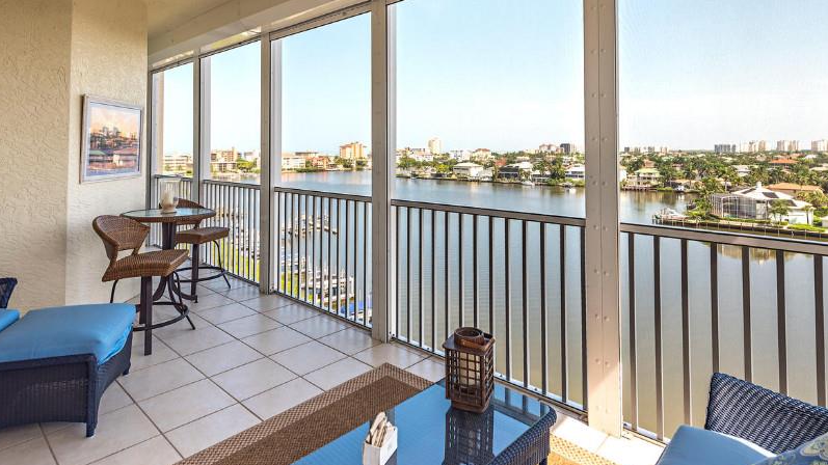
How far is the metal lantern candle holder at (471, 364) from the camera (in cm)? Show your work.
Edge pixels: (468, 326), (468, 412)
Actual span ~ 32.2 cm
Span in pixels = 412 - 326 = 86 px
Focal length ~ 440 px
Depth = focal length * actual span / span in pixels = 440 * 32.2 / 86 = 164.7 cm
